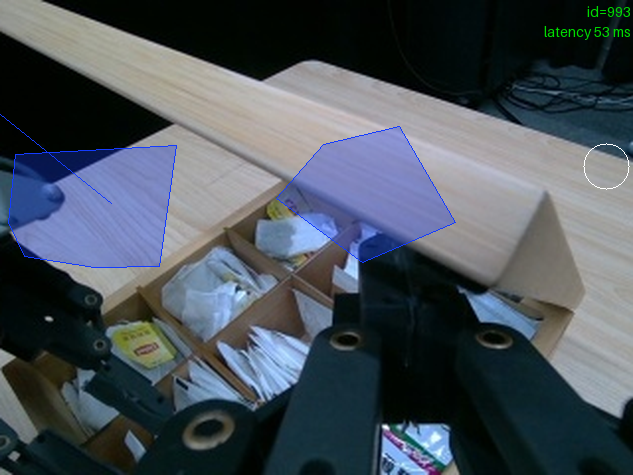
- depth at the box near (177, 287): 29.2 cm
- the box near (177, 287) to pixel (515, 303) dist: 21.3 cm
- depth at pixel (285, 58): 141.4 cm
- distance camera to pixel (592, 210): 38.2 cm
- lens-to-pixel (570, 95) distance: 184.1 cm
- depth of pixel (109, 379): 20.0 cm
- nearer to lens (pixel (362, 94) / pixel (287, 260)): pixel (287, 260)
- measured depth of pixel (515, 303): 23.8 cm
